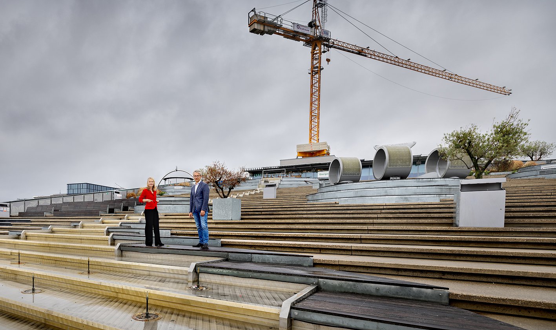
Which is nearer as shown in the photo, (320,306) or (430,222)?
(320,306)

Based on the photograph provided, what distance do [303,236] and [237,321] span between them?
3.48m

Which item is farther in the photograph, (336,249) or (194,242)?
(194,242)

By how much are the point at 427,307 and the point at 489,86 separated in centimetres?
9242

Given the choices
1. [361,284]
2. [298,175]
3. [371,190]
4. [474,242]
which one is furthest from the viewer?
[298,175]

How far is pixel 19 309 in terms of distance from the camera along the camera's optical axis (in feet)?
13.1

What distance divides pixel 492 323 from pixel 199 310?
10.9 ft

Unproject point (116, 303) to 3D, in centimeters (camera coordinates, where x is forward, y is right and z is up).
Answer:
(411, -243, -208)

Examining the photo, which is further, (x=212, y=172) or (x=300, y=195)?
(x=300, y=195)

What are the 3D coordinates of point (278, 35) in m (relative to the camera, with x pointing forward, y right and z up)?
(62.20, 0.15, 29.34)

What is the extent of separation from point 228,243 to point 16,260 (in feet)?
18.7

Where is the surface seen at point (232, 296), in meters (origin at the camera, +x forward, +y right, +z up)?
(3.86, -0.64, -1.85)

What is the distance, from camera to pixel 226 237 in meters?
7.63

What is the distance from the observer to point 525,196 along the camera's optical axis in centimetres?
959

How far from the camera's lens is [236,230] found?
818 cm

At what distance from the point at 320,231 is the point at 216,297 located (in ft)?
13.8

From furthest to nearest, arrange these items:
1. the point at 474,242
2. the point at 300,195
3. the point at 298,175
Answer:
the point at 298,175
the point at 300,195
the point at 474,242

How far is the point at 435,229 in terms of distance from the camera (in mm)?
6191

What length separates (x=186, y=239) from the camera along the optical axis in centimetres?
718

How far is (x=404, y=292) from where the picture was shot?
11.4ft

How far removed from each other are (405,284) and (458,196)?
13.8 feet

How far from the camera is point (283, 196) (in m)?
17.8

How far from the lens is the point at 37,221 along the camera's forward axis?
1501cm
